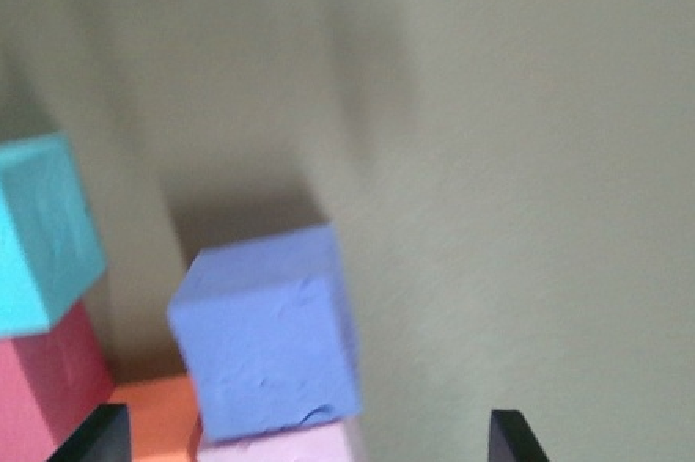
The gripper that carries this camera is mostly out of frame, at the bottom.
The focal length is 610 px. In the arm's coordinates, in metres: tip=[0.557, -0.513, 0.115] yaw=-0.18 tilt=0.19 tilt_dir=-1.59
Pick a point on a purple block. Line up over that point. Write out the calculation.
Purple block: pixel (264, 330)
Where the gripper would land: (315, 330)
Offset right in the picture ~ -0.018 m
Offset up in the picture ~ 0.001 m
Picture right, in the arm's axes = (cos(yaw), sin(yaw)) = (cos(-0.18), sin(-0.18)) = (0.984, -0.179)
Picture up, in the arm's axes = (-sin(yaw), cos(yaw)) = (0.179, 0.984)
Move = offset right * picture right + offset up * picture up = -0.018 * (0.984, -0.179) + 0.001 * (0.179, 0.984) = (-0.018, 0.004) m
Target = tip + move = (0.557, -0.513) + (-0.018, 0.004) = (0.539, -0.509) m
Length of the move = sqrt((-0.018)**2 + 0.004**2) = 0.018 m
Lined up before moving (within 0.02 m)? 0.018 < 0.02, so yes
